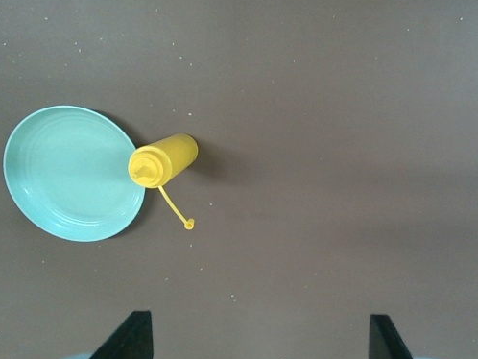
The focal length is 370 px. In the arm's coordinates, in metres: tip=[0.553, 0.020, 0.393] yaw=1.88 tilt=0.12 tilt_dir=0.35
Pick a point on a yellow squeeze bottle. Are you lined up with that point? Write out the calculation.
Yellow squeeze bottle: pixel (155, 163)
Spot straight below the gripper: (277, 165)
Error right in the picture ≈ -0.127 m
Error up in the picture ≈ 0.031 m
Picture right, in the arm's axes = (cos(yaw), sin(yaw)) = (cos(1.88), sin(1.88)) = (-0.304, 0.953)
Picture up, in the arm's axes = (-sin(yaw), cos(yaw)) = (-0.953, -0.304)
Move = error right × picture right + error up × picture up = -0.127 × (-0.304, 0.953) + 0.031 × (-0.953, -0.304) = (0.009, -0.130) m
New position = tip + move = (0.553, 0.020) + (0.009, -0.130) = (0.562, -0.110) m
Distance to move = √(0.009² + (-0.130)²) = 0.130 m
Lined up (within 0.02 m)? 0.130 ≥ 0.02, so no
